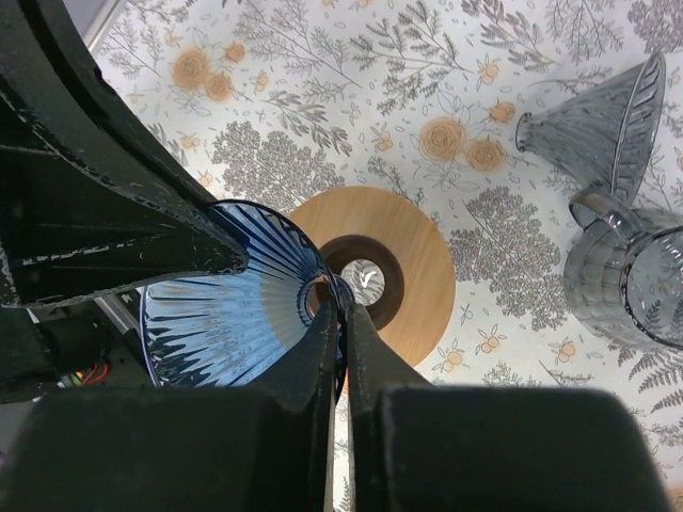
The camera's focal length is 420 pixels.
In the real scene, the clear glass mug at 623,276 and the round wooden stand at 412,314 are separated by 139 mm, point to point.
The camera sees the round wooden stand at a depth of 243 mm.
